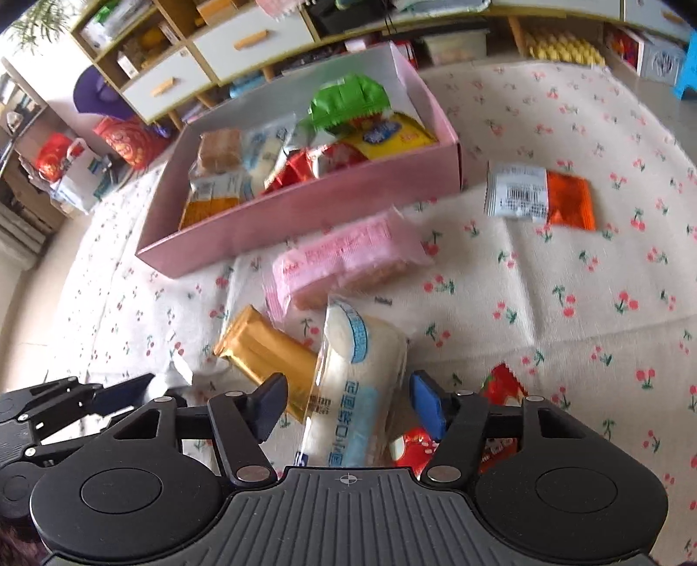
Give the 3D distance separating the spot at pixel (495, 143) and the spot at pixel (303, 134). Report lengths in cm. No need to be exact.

15 cm

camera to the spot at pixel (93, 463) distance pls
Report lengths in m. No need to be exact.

0.05 m

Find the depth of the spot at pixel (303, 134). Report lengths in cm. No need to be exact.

21 cm

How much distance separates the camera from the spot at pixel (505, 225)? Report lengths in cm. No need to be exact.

18 cm

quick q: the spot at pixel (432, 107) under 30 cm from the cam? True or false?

true

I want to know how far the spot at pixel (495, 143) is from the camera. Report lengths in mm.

212 mm

